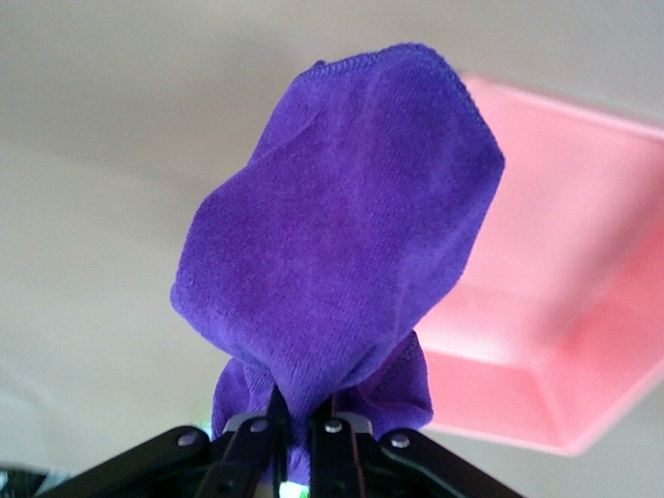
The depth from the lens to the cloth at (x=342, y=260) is 13 cm.
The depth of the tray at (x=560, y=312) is 44 cm.
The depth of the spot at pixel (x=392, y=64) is 12 cm.
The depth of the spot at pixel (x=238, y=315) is 13 cm.
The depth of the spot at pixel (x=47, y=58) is 32 cm.
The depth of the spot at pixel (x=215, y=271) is 13 cm.
